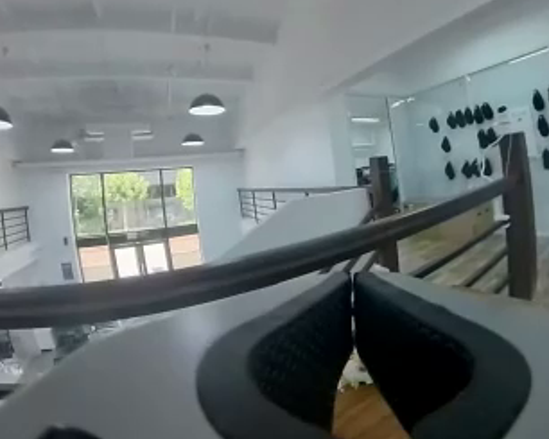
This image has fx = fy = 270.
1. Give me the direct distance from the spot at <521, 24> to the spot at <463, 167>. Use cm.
227.5
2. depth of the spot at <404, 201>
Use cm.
408.4
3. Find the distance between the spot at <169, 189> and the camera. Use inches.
247.6
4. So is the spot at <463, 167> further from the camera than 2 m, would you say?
Yes.
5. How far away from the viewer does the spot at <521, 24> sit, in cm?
131.2
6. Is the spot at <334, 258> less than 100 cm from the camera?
Yes.
